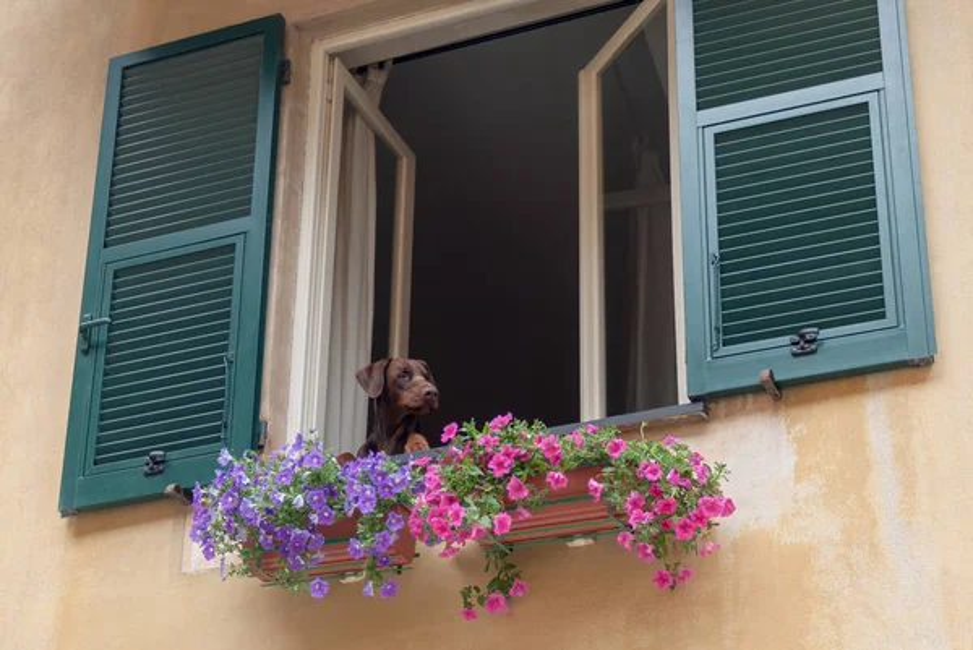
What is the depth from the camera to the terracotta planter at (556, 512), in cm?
506.2
